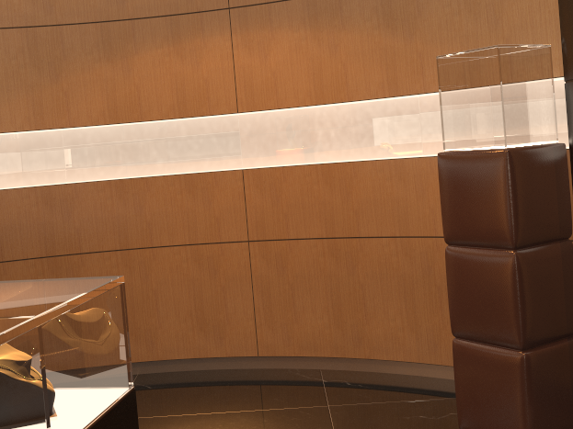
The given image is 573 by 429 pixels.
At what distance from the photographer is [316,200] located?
5.68 meters

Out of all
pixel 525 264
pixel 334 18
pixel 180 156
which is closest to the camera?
pixel 525 264

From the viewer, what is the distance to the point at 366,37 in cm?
540

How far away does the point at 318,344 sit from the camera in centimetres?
579

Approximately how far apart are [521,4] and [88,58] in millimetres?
2956

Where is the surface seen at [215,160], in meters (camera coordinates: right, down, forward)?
(-0.51, -0.39, 5.82)

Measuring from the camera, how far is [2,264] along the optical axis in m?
5.71

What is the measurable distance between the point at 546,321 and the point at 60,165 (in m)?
3.45

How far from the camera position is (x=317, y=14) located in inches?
217

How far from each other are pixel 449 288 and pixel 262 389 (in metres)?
1.69

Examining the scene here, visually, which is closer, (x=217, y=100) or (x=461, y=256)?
(x=461, y=256)

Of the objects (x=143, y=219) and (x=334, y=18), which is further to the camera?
(x=143, y=219)

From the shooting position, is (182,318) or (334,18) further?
(182,318)

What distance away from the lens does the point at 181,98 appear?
19.0ft

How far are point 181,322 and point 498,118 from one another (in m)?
2.92

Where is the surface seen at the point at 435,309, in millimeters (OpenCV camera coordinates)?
(950, 603, 5384)

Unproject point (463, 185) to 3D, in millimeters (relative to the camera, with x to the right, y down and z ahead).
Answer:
(886, -151, 4194)

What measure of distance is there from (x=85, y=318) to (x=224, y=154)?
3.52 metres

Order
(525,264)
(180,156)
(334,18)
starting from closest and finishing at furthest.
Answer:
(525,264) < (334,18) < (180,156)

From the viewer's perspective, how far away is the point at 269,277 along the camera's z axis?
584 cm

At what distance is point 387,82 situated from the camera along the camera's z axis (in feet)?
17.6

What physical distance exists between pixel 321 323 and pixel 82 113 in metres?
2.27

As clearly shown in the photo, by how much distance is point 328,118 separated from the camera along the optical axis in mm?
5579
